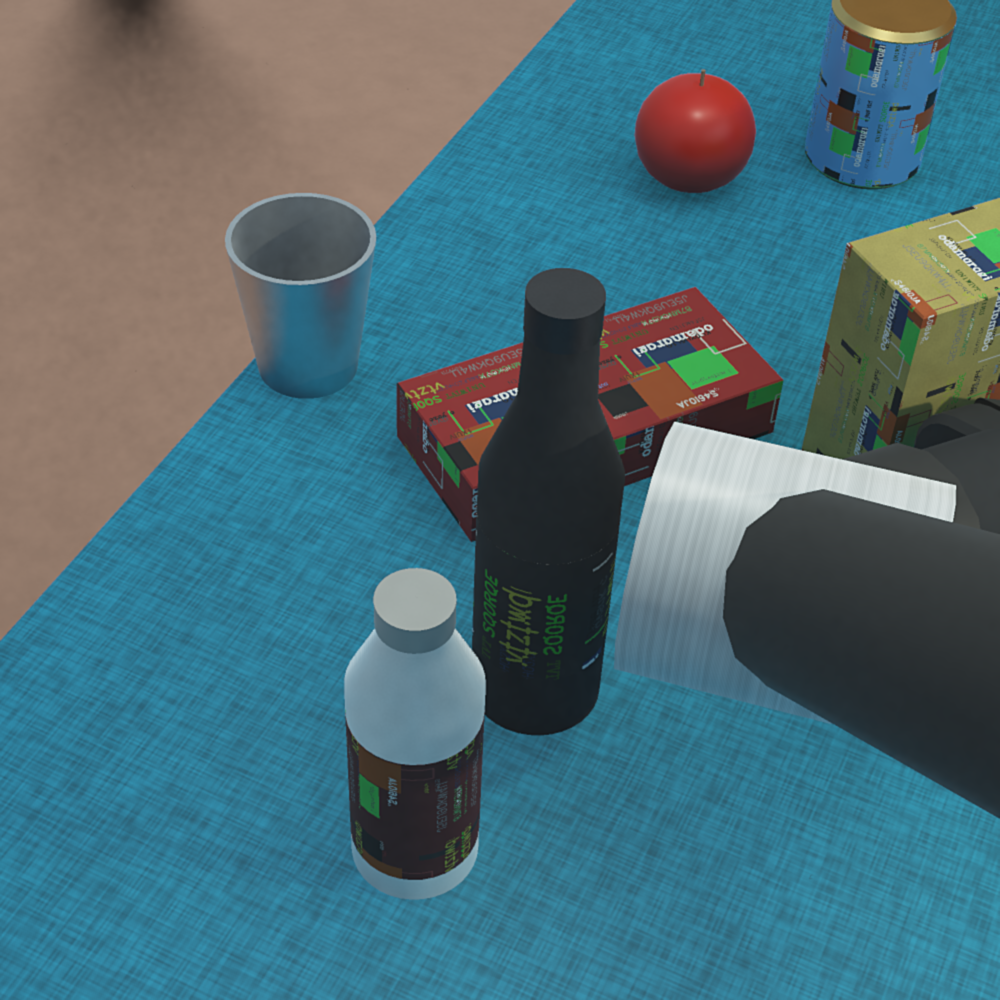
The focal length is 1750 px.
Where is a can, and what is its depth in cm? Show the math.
Pixel: (878, 89)
Opposite edges: (817, 78), (936, 100)
Span in the image = √((936 - 817)² + (100 - 78)²) = 121 px
True span ≈ 7.2 cm
Distance = focal length × true span / span in the image = 1750 × 7.2 / 121 = 104.1 cm
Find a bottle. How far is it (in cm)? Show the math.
Pixel: (548, 519)
Opposite edges: (477, 498), (621, 504)
Span in the image = √((621 - 477)² + (504 - 498)²) = 144 px
True span ≈ 5.9 cm
Distance = focal length × true span / span in the image = 1750 × 5.9 / 144 = 71.7 cm
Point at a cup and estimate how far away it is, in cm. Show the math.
Pixel: (310, 314)
Opposite edges: (288, 194), (340, 389)
Span in the image = √((340 - 288)² + (389 - 194)²) = 202 px
True span ≈ 10.7 cm
Distance = focal length × true span / span in the image = 1750 × 10.7 / 202 = 92.7 cm
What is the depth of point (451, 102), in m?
2.781
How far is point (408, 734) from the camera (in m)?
0.649
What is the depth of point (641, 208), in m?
1.072
